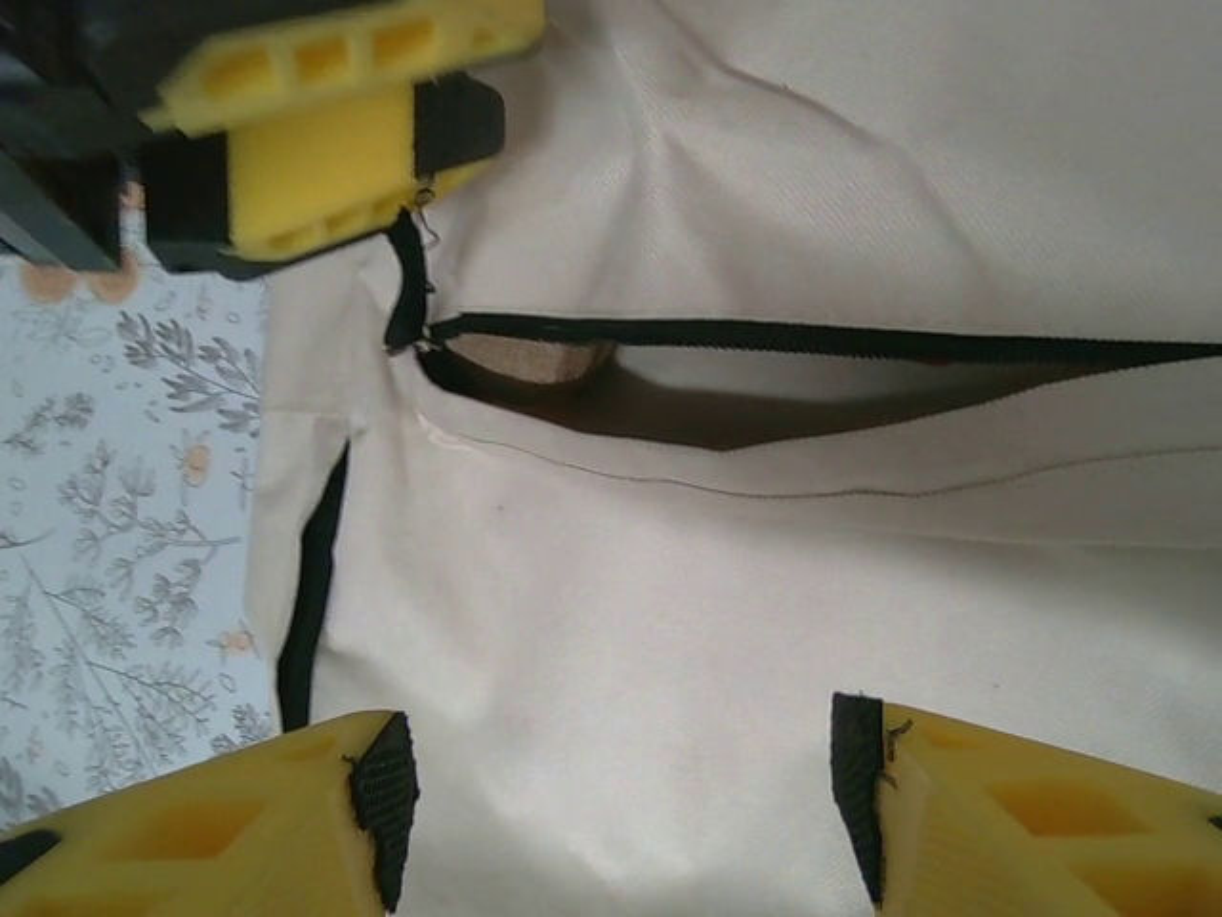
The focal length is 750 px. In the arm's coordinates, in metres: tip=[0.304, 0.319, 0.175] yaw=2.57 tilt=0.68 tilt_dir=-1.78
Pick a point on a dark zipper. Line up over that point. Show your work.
Dark zipper: pixel (846, 344)
Going straight down, the gripper lands at: (740, 664)
Error right in the picture ≈ 0.033 m
Error up in the picture ≈ 0.078 m
Picture right, in the arm's axes = (cos(yaw), sin(yaw)) = (cos(2.57), sin(2.57)) = (-0.841, 0.541)
Picture up, in the arm's axes = (-sin(yaw), cos(yaw)) = (-0.541, -0.841)
Move = error right * picture right + error up * picture up = 0.033 * (-0.841, 0.541) + 0.078 * (-0.541, -0.841) = (-0.070, -0.048) m
Target = tip + move = (0.304, 0.319) + (-0.070, -0.048) = (0.234, 0.271) m
Distance to move = sqrt((-0.070)^2 + (-0.048)^2) = 0.085 m
Lined up before the move (within 0.02 m)? 0.085 >= 0.02, so no
